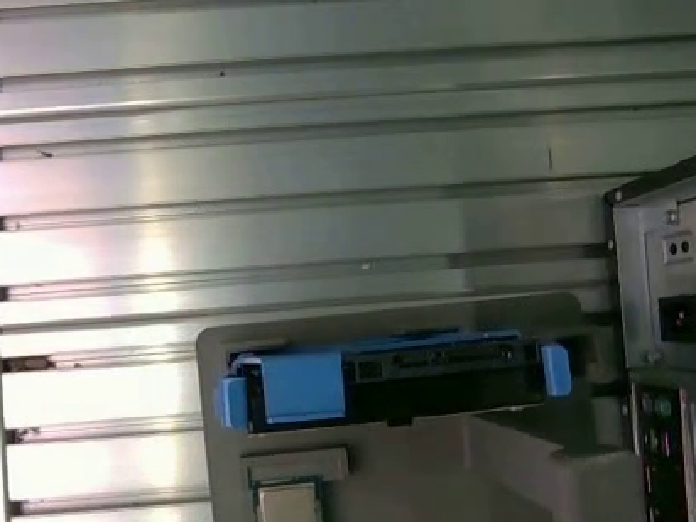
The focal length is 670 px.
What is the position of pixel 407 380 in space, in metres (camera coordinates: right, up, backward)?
(0.020, -0.040, -0.226)

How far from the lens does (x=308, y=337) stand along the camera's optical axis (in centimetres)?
37.0

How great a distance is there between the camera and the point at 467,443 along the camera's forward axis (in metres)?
0.38

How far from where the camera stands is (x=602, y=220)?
40.8 cm

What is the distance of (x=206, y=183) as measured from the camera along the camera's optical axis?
0.38 metres

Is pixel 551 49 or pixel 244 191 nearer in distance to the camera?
pixel 244 191

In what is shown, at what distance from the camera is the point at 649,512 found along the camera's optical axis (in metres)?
0.37

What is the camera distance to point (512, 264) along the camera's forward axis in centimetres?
39.8

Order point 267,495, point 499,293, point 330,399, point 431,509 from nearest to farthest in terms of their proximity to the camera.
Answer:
point 330,399 → point 267,495 → point 431,509 → point 499,293

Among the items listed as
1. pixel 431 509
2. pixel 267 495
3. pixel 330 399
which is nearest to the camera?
pixel 330 399

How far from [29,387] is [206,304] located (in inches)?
4.31

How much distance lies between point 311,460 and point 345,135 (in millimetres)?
183

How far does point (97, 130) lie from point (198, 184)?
0.07 meters

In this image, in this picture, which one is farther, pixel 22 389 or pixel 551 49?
pixel 551 49

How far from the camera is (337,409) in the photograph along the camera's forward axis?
0.710ft

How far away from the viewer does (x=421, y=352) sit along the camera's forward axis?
0.754 feet

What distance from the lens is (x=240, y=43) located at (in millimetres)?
391

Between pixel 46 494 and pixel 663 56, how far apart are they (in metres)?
0.44

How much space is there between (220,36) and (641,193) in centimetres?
24.7

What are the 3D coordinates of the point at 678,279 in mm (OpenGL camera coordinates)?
(170, -10, -368)

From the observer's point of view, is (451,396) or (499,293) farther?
(499,293)

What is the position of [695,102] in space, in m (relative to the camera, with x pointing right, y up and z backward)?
(0.203, 0.093, -0.426)

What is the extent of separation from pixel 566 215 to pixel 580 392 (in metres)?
0.10
